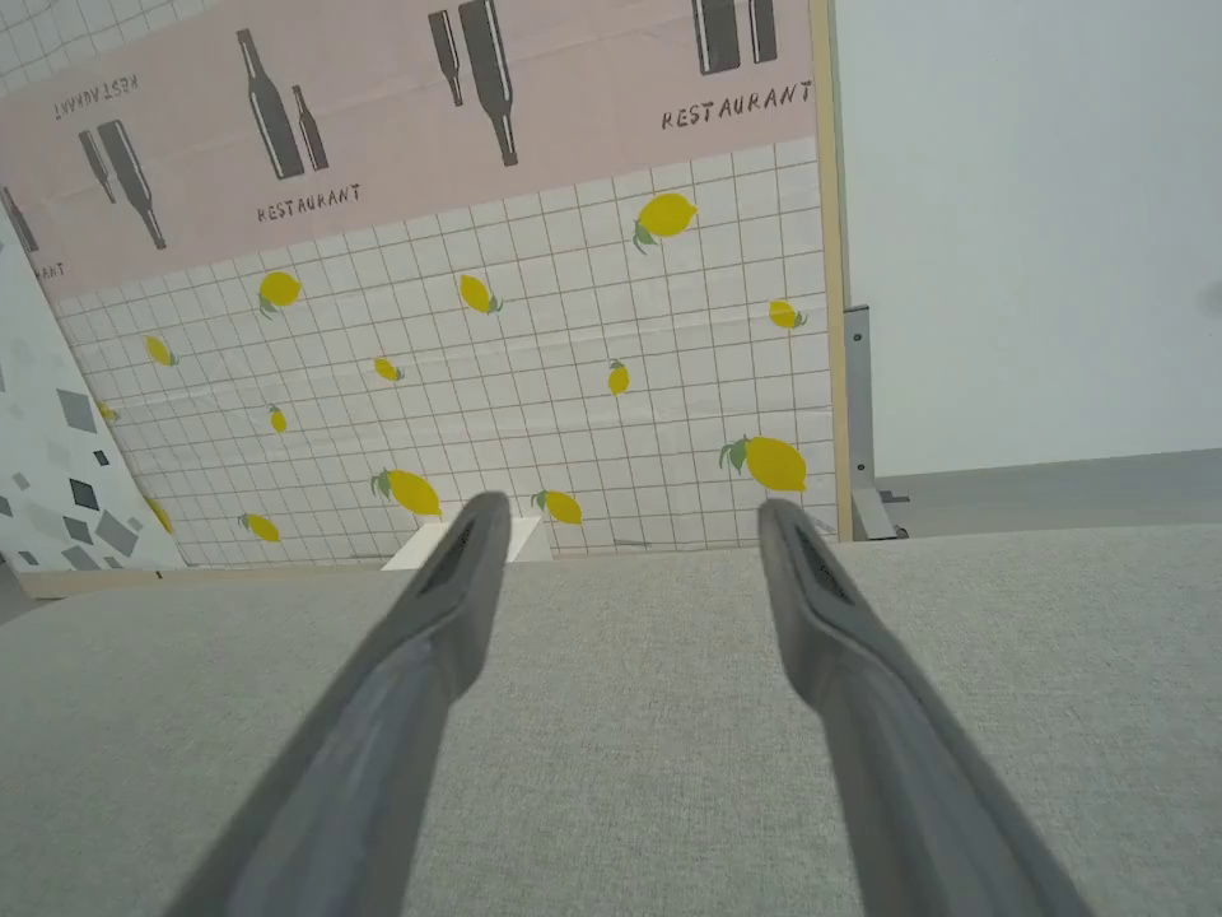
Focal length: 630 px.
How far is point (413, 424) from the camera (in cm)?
96.7
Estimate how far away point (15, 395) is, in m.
1.117
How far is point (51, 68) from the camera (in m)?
0.850
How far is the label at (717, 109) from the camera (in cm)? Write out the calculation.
Physical size ≈ 16.6 cm
Opposite edges: (662, 121), (810, 91)
Size in the image = sqrt((810 - 662)^2 + (121 - 91)^2) = 151 px
Distance = focal length * physical size / size in the image = 630 * 16.6 / 151 = 69.3 cm
